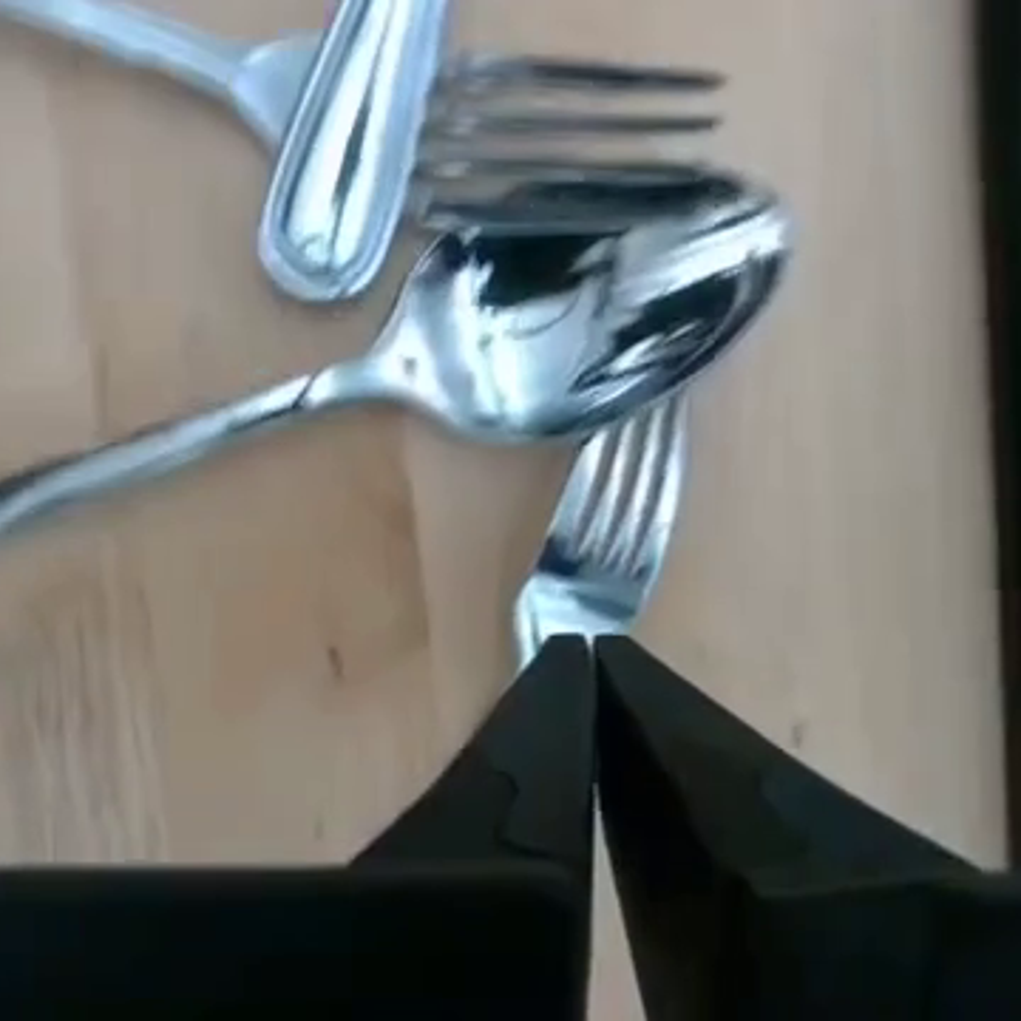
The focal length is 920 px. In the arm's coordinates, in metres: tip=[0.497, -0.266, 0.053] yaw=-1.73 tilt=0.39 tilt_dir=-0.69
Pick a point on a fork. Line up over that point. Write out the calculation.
Fork: pixel (608, 526)
Where the gripper would land: (494, 618)
Gap right in the image ≈ 0.019 m
Gap up in the image ≈ 0.015 m
Image right, in the arm's axes = (cos(yaw), sin(yaw)) = (cos(-1.73), sin(-1.73)) = (-0.159, -0.987)
Image up, in the arm's axes = (-sin(yaw), cos(yaw)) = (0.987, -0.159)
Move = gap right × image right + gap up × image up = 0.019 × (-0.159, -0.987) + 0.015 × (0.987, -0.159) = (0.012, -0.021) m
Target = tip + move = (0.497, -0.266) + (0.012, -0.021) = (0.509, -0.287) m
Length of the move = √(0.012² + (-0.021)²) = 0.024 m
Lined up to begin with (within 0.02 m)? 0.024 ≥ 0.02, so no
